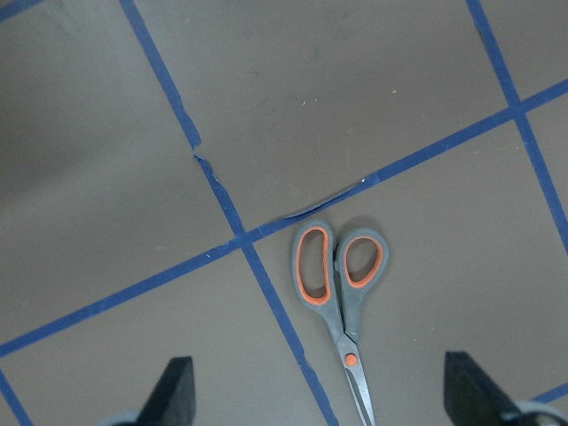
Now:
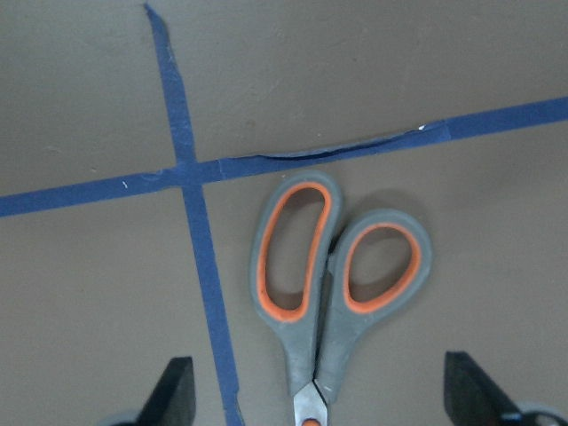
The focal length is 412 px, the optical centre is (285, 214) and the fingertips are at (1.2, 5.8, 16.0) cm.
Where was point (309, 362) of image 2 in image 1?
[339, 322]
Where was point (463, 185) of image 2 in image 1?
[394, 204]
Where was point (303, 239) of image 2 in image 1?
[317, 257]
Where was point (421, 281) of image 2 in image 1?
[386, 261]
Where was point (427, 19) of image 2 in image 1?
[350, 123]
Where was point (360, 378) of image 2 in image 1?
[370, 323]
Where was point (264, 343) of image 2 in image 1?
[311, 320]
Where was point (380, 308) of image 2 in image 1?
[369, 281]
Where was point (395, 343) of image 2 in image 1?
[382, 298]
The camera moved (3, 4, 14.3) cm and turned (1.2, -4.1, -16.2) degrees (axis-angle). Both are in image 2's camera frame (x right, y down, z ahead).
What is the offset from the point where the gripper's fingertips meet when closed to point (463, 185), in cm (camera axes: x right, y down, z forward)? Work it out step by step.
Match in image 1: (394, 204)
Lens distortion: small
Without the rotation = (394, 204) rotated by (-1.2, 4.1, 16.2) degrees = (423, 248)
Shift in y = 248 - 185 = 63 px
Pixels from centre = 248 - 214 = 34 px
Depth = (focal length · move down - pixels from centre · move ahead) / shift = (412 · 4 - 34 · 14.3) / 63 = (1648 - 486.2) / 63 = 1161.8 / 63 = 18.4 cm
Right of the camera = (x - centre x) · depth / focal length = (463 - 285) · 18.4 / 412 = 7.9 cm
Down from the camera = (y - centre y) · depth / focal length = (185 - 214) · 18.4 / 412 = -1.3 cm
Offset = (right, down, depth) - fingertips = (7.9, -1.3, 18.4) - (1.2, 5.8, 16.0) = (6.7, -7.1, 2.4) cm
Is that point where the fingertips would close? no
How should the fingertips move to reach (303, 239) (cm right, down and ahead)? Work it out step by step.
Match in image 1: (317, 257)
Lens distortion: small
Without the rotation = (317, 257) rotated by (-1.2, 4.1, 16.2) degrees = (332, 277)
Shift in y = 277 - 239 = 38 px
Pixels from centre = 277 - 214 = 63 px
Depth = (focal length · move down - pixels from centre · move ahead) / shift = (412 · 4 - 63 · 14.3) / 38 = (1648 - 900.9) / 38 = 747.1 / 38 = 19.7 cm
Right of the camera = (x - centre x) · depth / focal length = (303 - 285) · 19.7 / 412 = 0.9 cm
Down from the camera = (y - centre y) · depth / focal length = (239 - 214) · 19.7 / 412 = 1.2 cm
Offset = (right, down, depth) - fingertips = (0.9, 1.2, 19.7) - (1.2, 5.8, 16.0) = (-0.3, -4.6, 3.7) cm
Is that point where the fingertips would close? no
